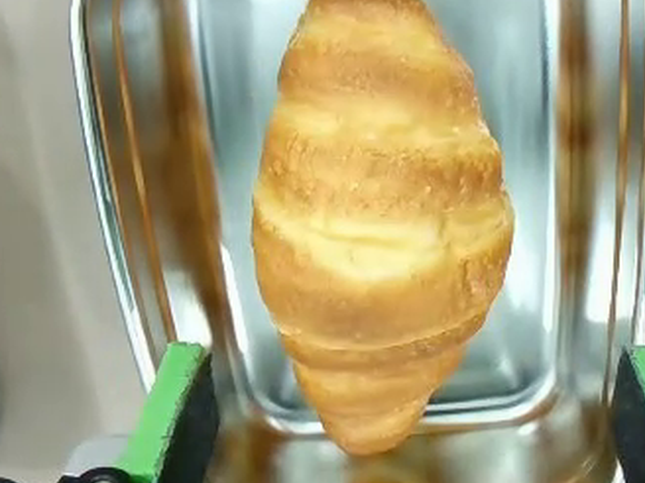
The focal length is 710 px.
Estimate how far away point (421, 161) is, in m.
0.163
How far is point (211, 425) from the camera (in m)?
0.126
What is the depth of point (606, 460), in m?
0.188
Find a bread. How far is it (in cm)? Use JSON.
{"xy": [382, 207], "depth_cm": 16.1}
